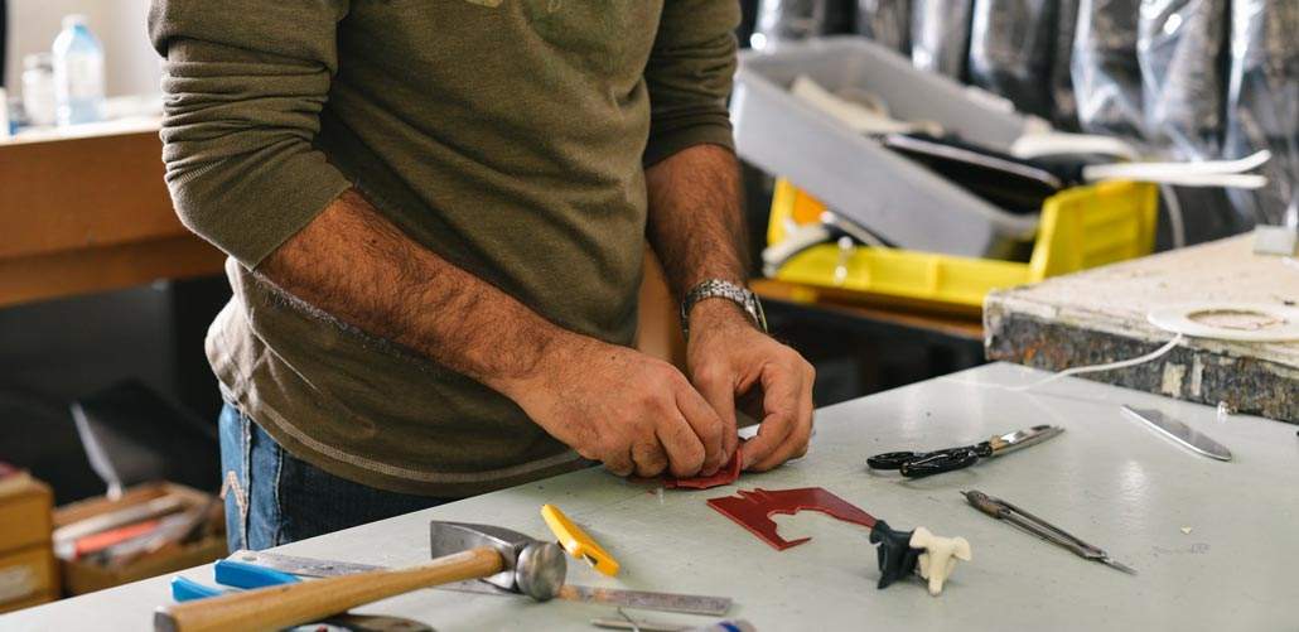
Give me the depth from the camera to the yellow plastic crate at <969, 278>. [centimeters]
225.4 centimeters
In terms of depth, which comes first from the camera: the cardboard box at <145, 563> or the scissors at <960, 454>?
The scissors
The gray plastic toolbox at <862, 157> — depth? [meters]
2.284 meters
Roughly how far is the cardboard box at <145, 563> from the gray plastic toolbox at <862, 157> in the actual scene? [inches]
34.6 inches
